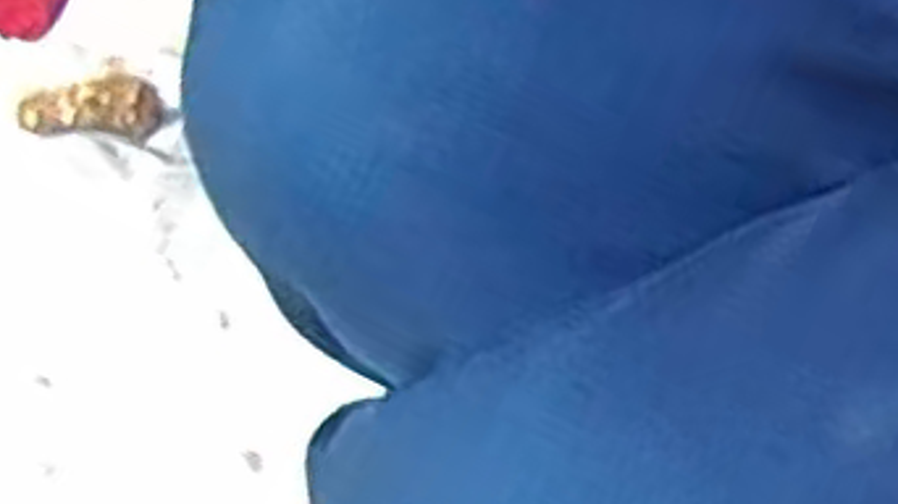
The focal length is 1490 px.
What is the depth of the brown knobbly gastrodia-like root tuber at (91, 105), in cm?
77.7
